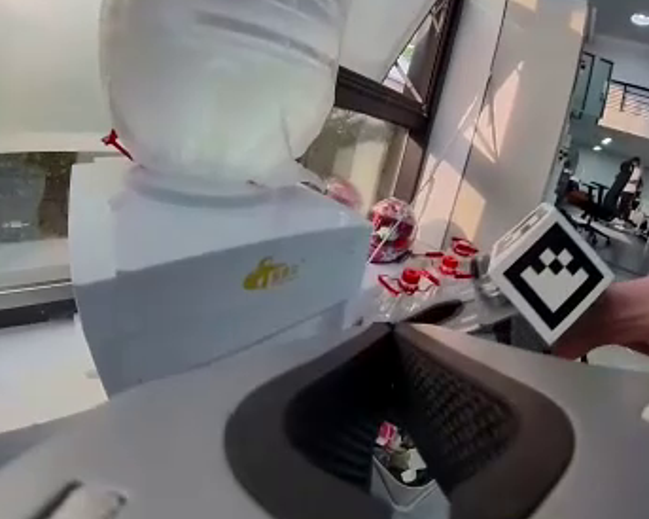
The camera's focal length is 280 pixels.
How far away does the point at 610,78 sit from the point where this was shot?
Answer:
39.0 in.
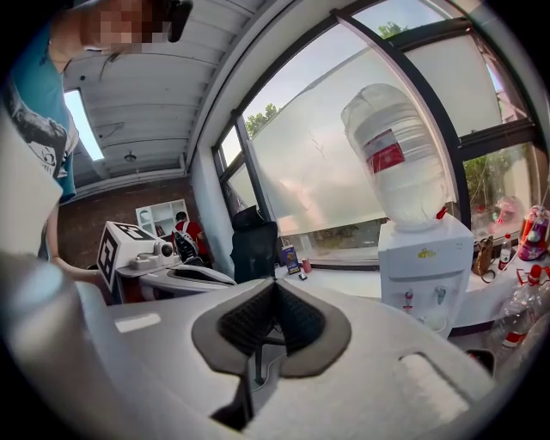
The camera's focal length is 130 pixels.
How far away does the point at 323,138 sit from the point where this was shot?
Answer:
35.3 in.
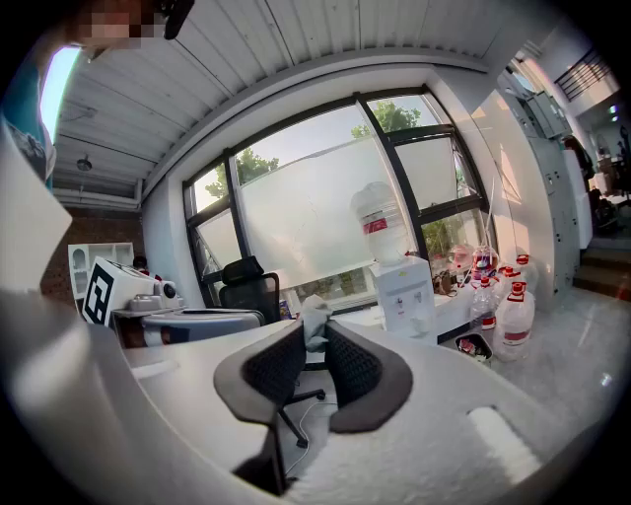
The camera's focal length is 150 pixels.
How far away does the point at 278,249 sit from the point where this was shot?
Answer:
59.2 in.
